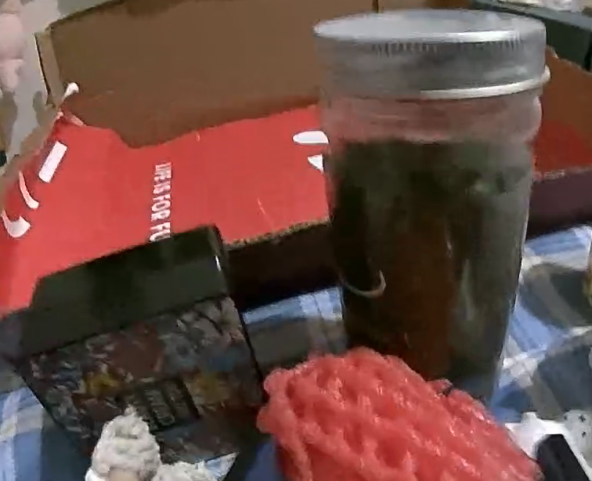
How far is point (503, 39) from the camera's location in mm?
85

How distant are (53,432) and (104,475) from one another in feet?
0.254

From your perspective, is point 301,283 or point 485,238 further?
point 301,283

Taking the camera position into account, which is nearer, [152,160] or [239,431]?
[239,431]

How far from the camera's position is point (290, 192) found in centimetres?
29.5

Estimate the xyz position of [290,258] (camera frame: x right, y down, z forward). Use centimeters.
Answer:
(-0.2, 0.7, 19.6)

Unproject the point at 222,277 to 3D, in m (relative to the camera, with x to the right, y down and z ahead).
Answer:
(-0.020, 0.010, 0.130)

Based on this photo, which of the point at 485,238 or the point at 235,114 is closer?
the point at 485,238

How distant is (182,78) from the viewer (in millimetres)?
395

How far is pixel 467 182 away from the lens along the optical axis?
102 millimetres

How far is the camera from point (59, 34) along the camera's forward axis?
347 millimetres

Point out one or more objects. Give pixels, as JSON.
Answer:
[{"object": "coral foam net", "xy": [399, 461]}]

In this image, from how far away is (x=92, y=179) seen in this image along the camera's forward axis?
326 mm

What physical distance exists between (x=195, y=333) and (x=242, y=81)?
0.327m

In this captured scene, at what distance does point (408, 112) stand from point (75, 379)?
0.110m

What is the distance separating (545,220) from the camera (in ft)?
0.735

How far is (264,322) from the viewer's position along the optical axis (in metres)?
0.204

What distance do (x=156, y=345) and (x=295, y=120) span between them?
1.028 ft
